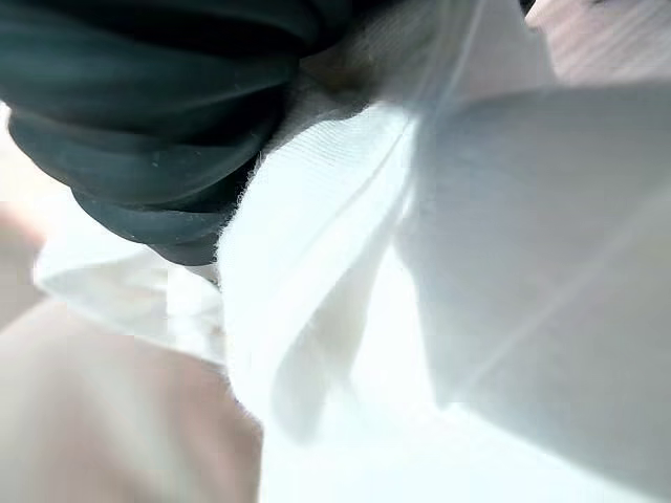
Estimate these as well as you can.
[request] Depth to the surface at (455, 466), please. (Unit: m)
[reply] About 0.061 meters.
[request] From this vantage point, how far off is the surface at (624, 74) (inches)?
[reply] That's 3.0 inches.
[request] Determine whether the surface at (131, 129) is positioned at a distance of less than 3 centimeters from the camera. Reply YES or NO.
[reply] NO
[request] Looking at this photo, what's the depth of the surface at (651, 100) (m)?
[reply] The camera is 0.073 meters from the surface at (651, 100).
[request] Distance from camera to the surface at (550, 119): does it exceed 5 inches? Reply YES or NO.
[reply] NO
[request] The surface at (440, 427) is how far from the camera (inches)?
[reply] I'd estimate 2.6 inches.
